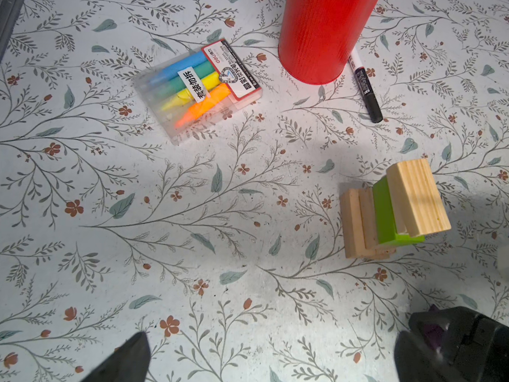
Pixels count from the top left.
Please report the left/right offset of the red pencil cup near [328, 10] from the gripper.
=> 6.7 centimeters right, approximately.
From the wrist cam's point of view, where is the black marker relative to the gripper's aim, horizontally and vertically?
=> Correction is 13.7 centimeters right and 8.4 centimeters up.
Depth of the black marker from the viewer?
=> 36.9 centimeters from the camera.
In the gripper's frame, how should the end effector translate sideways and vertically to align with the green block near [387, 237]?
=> It's 11.3 centimeters right and 4.4 centimeters down.
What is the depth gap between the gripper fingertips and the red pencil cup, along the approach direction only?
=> Around 27.5 centimeters forward.
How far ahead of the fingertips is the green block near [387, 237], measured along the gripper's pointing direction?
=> About 13.6 centimeters.
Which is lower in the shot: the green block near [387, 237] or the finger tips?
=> In the shot, the finger tips appear lower than the green block near [387, 237].
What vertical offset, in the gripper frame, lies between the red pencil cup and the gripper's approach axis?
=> That's 14.4 centimeters up, gripper frame.
